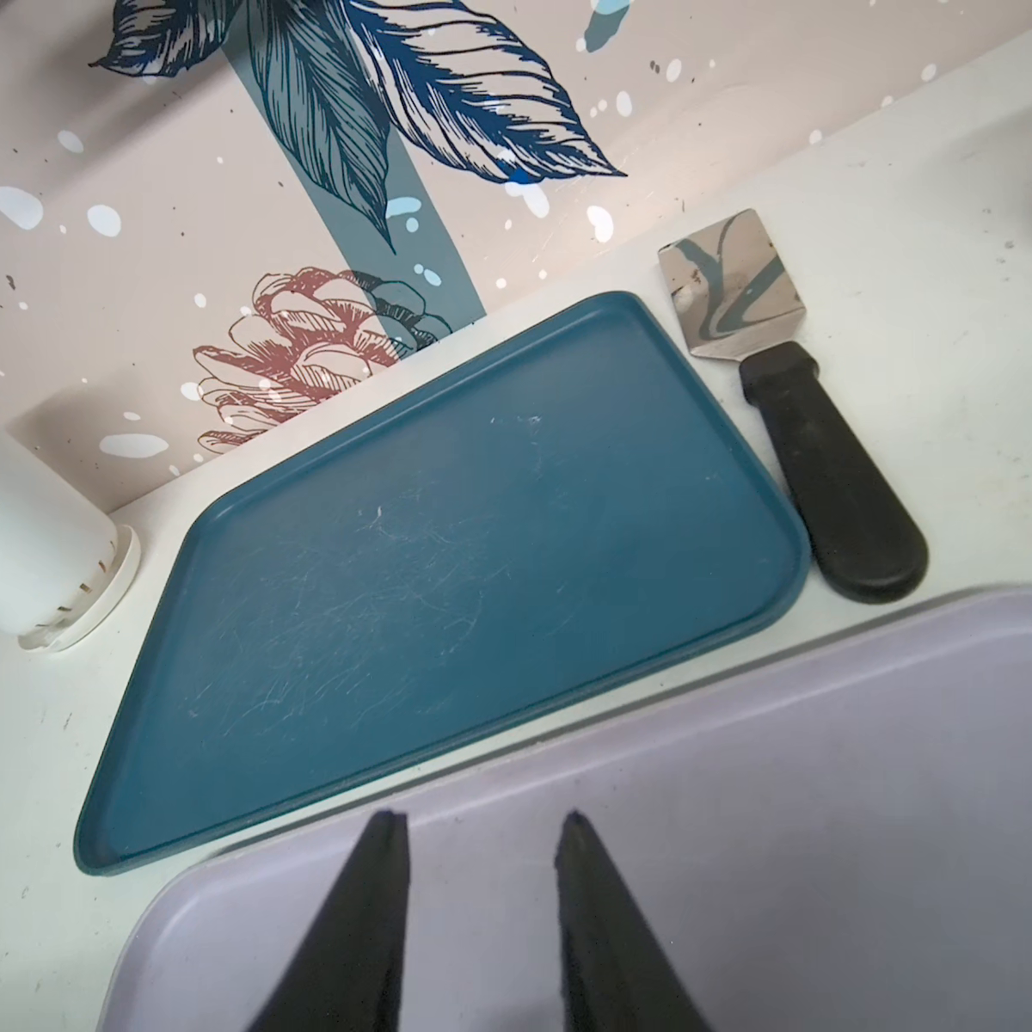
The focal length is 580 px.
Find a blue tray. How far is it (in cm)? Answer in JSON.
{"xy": [544, 531], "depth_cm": 29.6}
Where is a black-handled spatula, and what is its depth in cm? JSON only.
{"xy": [740, 306], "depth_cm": 34.0}
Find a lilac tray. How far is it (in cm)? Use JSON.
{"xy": [968, 819], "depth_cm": 15.8}
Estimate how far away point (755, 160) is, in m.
0.444
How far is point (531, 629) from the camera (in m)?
0.262
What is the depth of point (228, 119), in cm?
42.1
